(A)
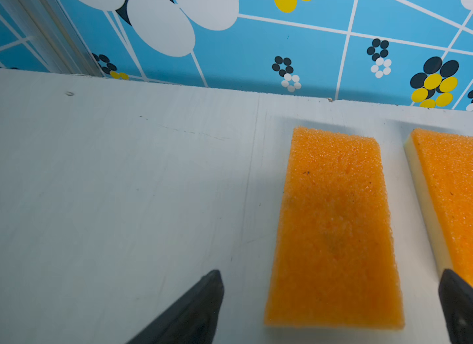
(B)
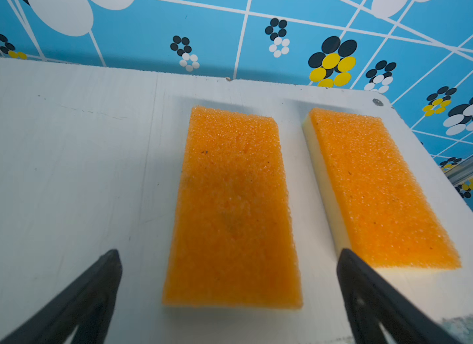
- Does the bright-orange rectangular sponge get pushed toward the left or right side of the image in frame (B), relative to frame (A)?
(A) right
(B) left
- B
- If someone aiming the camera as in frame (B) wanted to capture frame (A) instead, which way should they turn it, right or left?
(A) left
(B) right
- A
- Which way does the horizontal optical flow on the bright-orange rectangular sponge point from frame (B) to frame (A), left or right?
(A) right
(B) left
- A
